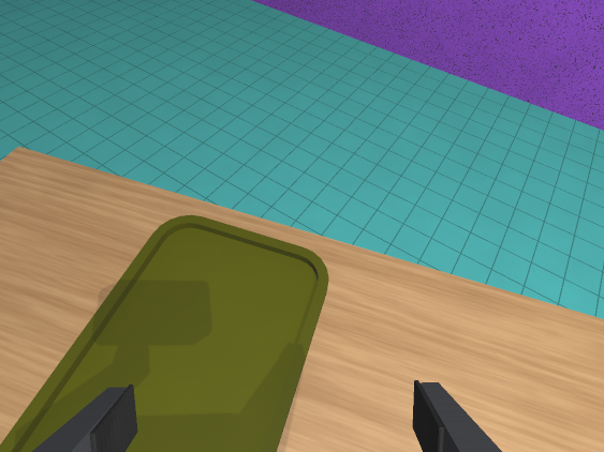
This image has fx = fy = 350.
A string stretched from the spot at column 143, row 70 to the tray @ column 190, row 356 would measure 0.36 meters.
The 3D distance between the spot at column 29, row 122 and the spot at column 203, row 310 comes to 0.29 meters.
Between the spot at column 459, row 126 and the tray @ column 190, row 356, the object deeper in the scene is the spot at column 459, row 126.
